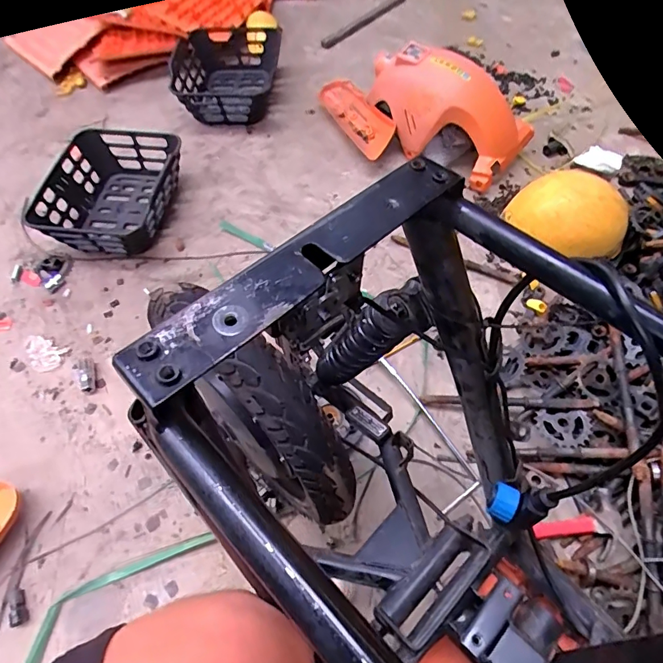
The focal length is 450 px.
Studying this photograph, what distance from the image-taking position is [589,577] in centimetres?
66.5

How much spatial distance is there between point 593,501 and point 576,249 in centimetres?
48.6

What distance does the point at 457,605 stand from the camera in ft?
1.360

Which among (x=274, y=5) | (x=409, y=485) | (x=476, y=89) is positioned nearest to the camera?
(x=409, y=485)

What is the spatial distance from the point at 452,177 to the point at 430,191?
0.016 meters

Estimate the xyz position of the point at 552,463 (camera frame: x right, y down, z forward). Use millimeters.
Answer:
(378, 225, 767)

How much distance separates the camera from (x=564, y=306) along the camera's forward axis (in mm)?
866

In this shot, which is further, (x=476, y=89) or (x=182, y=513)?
(x=476, y=89)

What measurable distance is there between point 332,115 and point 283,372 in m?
1.103

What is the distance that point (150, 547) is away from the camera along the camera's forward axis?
724mm

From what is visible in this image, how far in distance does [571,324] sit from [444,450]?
351 mm

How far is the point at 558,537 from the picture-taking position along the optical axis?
2.303 feet

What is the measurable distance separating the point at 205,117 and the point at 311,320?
1.082 meters

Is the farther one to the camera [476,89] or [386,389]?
[476,89]

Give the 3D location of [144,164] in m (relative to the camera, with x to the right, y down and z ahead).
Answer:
(-0.421, -0.377, 1.010)

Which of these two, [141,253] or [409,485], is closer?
[409,485]

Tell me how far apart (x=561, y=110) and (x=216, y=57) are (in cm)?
102.3

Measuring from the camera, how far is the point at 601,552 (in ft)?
2.316

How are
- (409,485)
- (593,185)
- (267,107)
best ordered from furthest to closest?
(267,107) > (593,185) > (409,485)

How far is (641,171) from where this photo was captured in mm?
1137

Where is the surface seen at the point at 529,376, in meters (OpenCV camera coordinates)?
(0.375, 0.086, 0.853)

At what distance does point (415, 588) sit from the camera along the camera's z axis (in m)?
0.449

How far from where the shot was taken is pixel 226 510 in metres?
0.175
